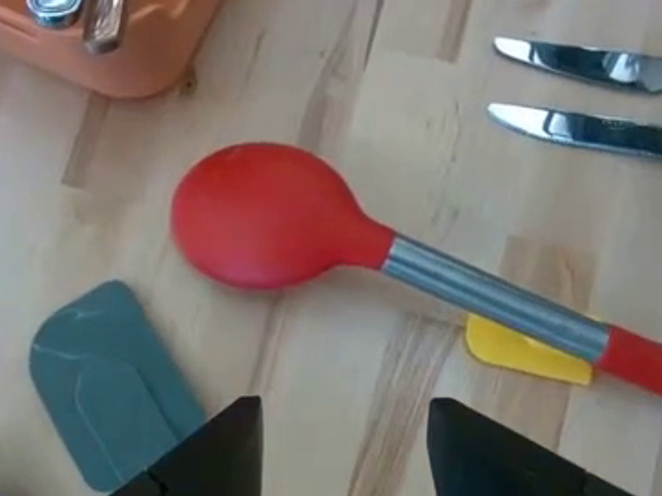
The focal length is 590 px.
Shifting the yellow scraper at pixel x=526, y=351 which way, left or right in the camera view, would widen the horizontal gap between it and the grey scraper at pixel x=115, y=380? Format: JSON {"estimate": "right"}
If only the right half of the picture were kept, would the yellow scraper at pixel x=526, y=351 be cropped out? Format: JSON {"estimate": "no"}
